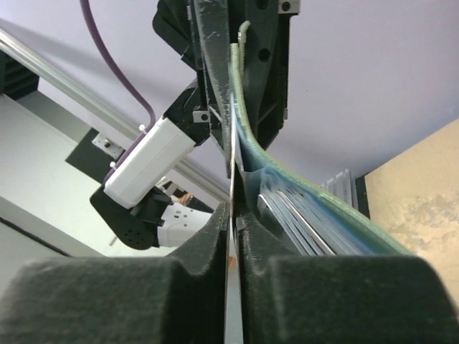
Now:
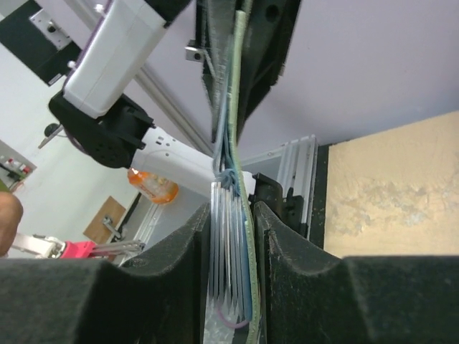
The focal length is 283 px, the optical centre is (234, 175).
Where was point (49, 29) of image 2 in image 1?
[106, 145]
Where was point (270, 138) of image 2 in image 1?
hidden
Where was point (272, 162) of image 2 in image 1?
hidden
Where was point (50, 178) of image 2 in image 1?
hidden
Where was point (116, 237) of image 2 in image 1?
hidden
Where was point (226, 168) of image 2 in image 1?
moved
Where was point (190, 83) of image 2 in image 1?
[214, 154]
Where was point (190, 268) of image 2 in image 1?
on the gripper
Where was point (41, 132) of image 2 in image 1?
hidden
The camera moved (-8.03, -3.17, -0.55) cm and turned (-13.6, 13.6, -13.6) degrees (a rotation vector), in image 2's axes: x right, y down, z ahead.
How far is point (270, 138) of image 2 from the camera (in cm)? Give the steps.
Match in image 1: hidden, so can't triangulate
Estimated depth ≈ 77.0 cm
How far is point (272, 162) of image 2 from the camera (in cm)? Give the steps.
Match in image 1: hidden, so can't triangulate
Estimated depth ≈ 76.2 cm
